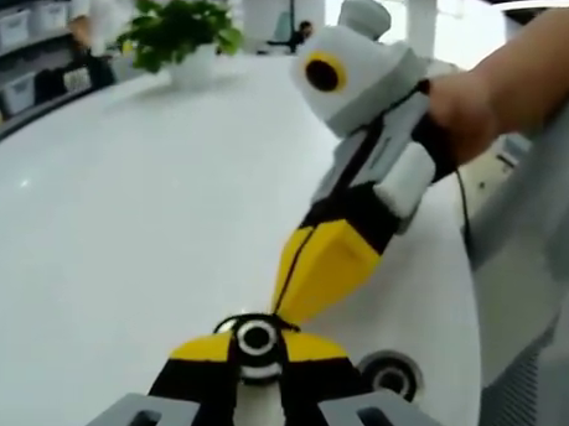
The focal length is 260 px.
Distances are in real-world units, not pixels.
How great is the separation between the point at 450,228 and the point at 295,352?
0.705ft

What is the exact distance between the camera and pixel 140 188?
0.253 m

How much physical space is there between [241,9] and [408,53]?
15.057 feet

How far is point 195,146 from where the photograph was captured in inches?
13.29

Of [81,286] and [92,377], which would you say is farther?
[81,286]

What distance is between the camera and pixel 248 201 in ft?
0.800

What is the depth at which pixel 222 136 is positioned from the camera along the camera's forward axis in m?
0.362

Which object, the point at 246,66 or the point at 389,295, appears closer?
the point at 389,295

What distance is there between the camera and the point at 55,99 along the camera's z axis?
1282mm

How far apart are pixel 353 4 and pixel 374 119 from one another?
0.247 ft

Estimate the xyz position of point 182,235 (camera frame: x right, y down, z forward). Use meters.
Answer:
(-0.082, 0.019, 0.203)

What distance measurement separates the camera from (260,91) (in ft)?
1.976

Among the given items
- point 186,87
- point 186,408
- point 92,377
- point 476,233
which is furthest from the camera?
point 186,87

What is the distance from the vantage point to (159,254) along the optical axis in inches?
7.28

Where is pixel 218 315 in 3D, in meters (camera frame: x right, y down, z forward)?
(-0.039, 0.064, 0.151)

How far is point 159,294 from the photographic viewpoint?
0.517 feet

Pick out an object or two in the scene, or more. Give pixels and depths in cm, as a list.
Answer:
- wheel [257,339]: 11.9 cm

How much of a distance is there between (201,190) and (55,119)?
2.425ft
